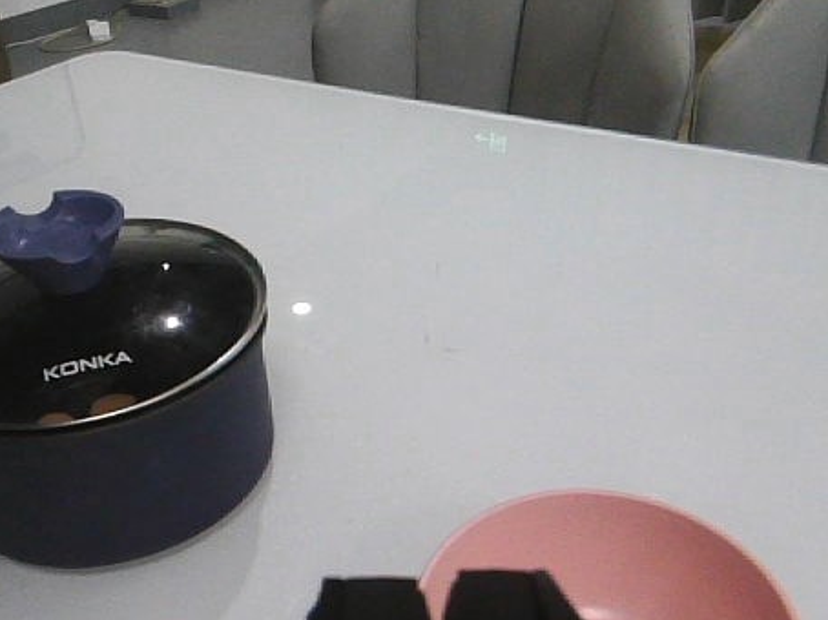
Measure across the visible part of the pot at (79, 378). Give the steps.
Real span ~ 17.0 cm
Edges: (32, 562), (109, 198)
Span in pixels = sqrt((109 - 32)**2 + (562 - 198)**2) = 372 px
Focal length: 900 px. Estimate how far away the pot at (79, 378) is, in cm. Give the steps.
Distance = focal length * real span / span in pixels = 900 * 17.0 / 372 = 41.1 cm
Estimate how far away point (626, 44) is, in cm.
102.8
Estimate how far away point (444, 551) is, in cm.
34.7
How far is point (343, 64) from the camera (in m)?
1.157
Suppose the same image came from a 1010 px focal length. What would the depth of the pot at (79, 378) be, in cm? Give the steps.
Distance = focal length * real span / span in pixels = 1010 * 17.0 / 372 = 46.2 cm
